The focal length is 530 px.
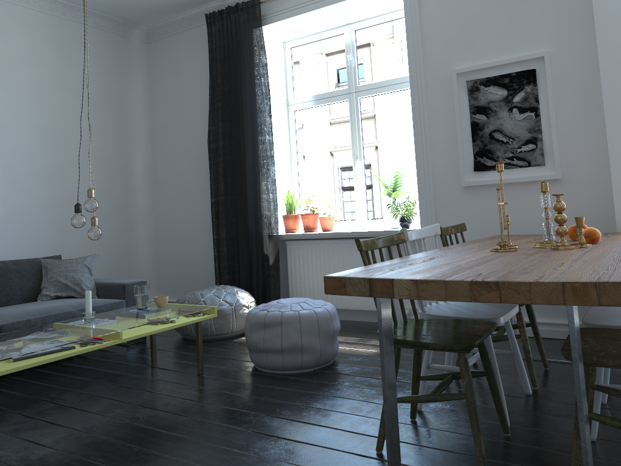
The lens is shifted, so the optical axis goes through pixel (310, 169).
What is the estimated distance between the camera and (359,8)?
4.80 metres

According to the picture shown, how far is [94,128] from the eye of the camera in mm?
5395

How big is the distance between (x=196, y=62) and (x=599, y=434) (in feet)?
15.6

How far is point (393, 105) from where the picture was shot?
16.0 ft

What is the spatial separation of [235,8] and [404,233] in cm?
343

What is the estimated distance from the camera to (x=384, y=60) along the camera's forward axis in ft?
16.3

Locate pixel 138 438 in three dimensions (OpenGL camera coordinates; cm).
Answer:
(-75, -118, -233)

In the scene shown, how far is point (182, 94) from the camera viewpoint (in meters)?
5.74

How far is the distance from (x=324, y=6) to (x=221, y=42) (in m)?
1.14

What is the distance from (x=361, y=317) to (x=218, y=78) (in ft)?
8.62

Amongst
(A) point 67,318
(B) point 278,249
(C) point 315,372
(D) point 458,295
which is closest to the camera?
(D) point 458,295

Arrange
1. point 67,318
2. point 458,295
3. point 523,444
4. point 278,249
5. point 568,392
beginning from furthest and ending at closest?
point 278,249, point 67,318, point 568,392, point 523,444, point 458,295

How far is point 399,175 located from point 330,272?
3.50ft

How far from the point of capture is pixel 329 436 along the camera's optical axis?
2.24m

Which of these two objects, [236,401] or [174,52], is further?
[174,52]

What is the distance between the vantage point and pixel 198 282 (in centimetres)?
550

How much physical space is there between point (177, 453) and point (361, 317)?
8.53ft

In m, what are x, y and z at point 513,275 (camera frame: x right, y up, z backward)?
(0.61, -0.32, -1.59)

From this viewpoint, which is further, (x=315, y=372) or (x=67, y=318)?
(x=67, y=318)

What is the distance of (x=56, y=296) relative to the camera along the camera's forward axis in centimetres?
427

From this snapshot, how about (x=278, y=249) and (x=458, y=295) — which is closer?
(x=458, y=295)

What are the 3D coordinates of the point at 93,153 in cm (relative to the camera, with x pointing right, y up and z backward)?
(-218, 16, -536)

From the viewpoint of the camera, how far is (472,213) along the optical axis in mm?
3968
